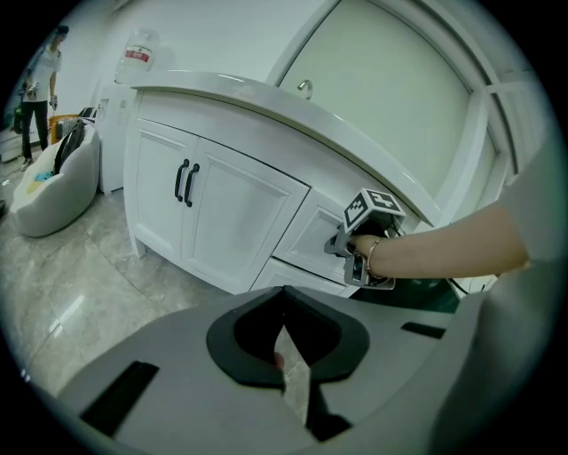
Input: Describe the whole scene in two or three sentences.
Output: A white cabinet with a white countertop stands on a grey tiled floor, and an arm reaches in from the right holding a device topped by a black-and-white marker cube. The gripper carrying the camera fills the bottom of the frame. On the left there's a white rounded seat, with a person in dark pants standing behind it.
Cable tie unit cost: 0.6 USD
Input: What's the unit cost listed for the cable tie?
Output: The cable tie costs 0.6 USD per unit.
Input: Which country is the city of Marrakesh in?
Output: Morocco
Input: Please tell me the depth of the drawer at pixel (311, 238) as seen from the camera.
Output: 0.342m
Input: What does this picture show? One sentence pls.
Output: A fisheye view of a white cabinet with black handles, with a person's arm holding a gripper device with a marker cube on it near the drawers.
